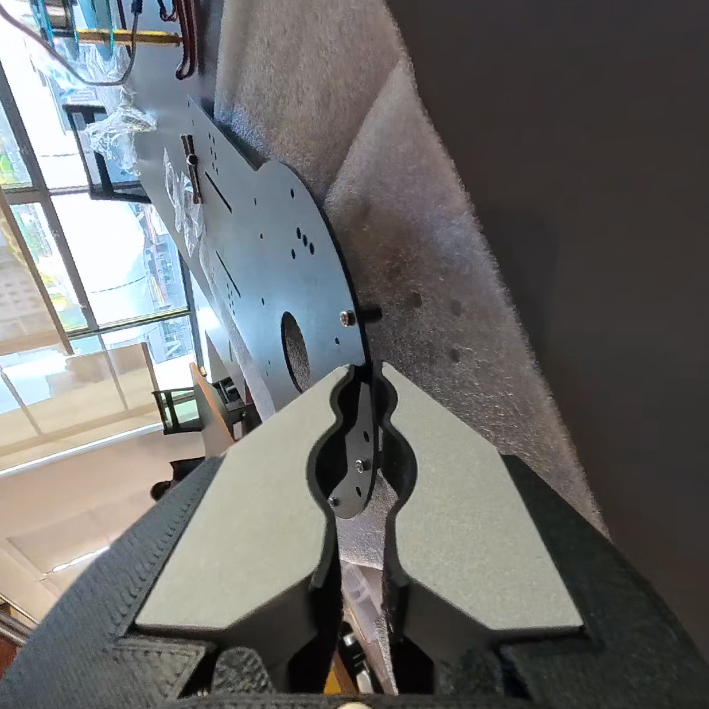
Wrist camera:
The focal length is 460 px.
Find the distance between the white foam sheet at x=415, y=170 and the black metal plate at x=272, y=241. Report lengths in cm. Answer in a sentence.
The actual distance between the white foam sheet at x=415, y=170 and the black metal plate at x=272, y=241 is close to 8.9 cm.

Would you say point x=549, y=500 or the black metal plate at x=272, y=241 is farther from the camera? Answer in a sentence.
Of point x=549, y=500 and the black metal plate at x=272, y=241, the one sitting further away is the black metal plate at x=272, y=241.

What depth would a depth sensor at the camera report for point x=8, y=101 (cm)? Answer in a sentence.
Relative to the camera, point x=8, y=101 sits at a depth of 301.4 cm.

Say how far point x=549, y=500 is from point x=26, y=121. Report lengths in cm. Answer in a sentence.
The vector from point x=549, y=500 to point x=26, y=121 has a length of 394.3 cm.

